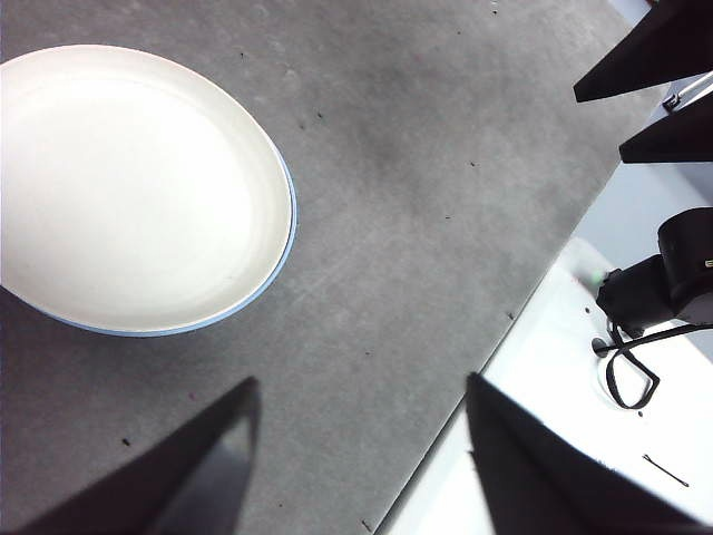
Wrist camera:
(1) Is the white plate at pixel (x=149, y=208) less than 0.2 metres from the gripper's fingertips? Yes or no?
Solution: no
